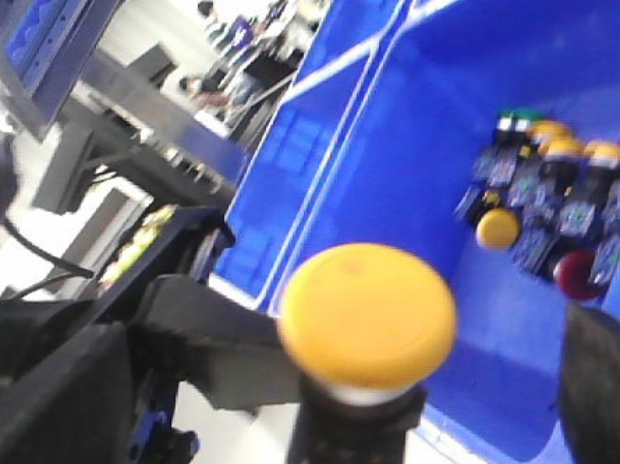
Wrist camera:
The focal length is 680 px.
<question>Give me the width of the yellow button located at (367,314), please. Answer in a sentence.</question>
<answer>Edge to edge, the yellow button located at (367,314) spans 3.7 centimeters.</answer>
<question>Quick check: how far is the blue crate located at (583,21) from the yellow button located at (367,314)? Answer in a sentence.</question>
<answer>distance from the blue crate located at (583,21) to the yellow button located at (367,314) is roughly 44.3 centimeters</answer>
